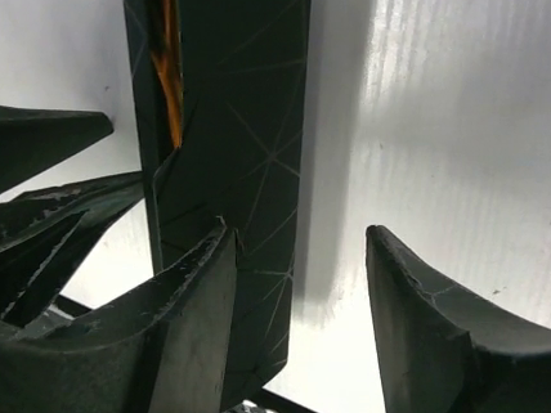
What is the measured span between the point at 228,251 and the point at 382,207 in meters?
0.073

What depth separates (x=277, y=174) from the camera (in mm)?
176

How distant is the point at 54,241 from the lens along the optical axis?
194 millimetres

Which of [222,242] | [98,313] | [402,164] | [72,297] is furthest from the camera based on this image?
[72,297]

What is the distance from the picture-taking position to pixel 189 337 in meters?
0.089

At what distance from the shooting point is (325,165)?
7.36 inches

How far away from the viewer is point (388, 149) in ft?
0.560

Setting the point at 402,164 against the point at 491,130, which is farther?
the point at 402,164

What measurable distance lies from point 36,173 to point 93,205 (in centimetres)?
4.8

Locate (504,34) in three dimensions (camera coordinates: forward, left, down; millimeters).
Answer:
(135, -65, -49)

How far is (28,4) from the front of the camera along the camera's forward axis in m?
0.230

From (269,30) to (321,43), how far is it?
2.3cm

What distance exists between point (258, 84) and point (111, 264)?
17.6 centimetres

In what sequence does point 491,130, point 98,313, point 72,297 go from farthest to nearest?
1. point 72,297
2. point 491,130
3. point 98,313

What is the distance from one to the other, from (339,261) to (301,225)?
2.1cm

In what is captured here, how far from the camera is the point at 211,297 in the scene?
10.9cm

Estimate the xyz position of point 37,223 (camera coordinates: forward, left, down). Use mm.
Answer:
(172, 79, 5)

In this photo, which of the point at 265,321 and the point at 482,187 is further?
the point at 265,321

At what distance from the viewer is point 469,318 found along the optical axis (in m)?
0.080

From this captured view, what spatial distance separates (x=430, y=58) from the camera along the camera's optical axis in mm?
149

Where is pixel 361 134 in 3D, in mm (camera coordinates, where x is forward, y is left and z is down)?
(173, -30, -25)

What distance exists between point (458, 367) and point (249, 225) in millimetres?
123

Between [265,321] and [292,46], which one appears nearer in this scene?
[292,46]
